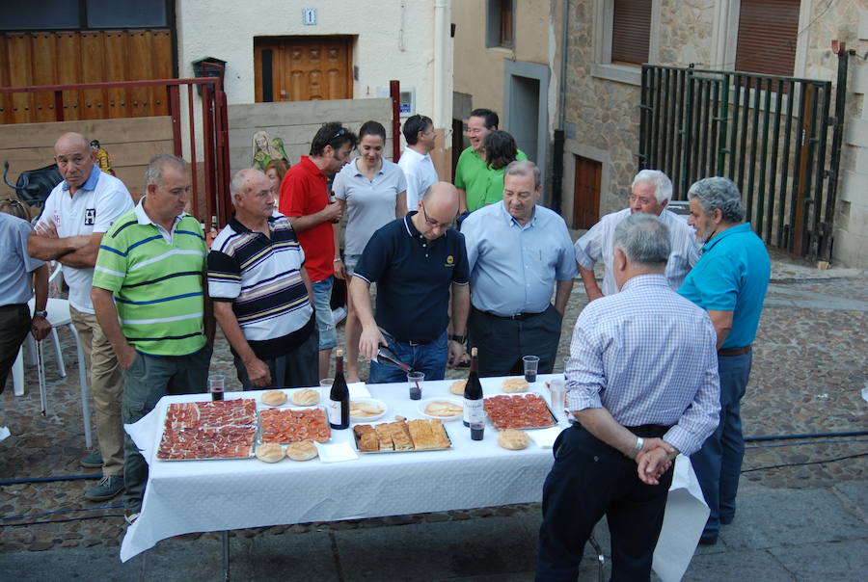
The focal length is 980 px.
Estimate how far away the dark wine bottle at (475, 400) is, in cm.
416.0
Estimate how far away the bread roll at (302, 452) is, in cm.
393.9
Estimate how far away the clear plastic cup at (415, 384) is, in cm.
462.1
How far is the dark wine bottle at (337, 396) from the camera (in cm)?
422.3
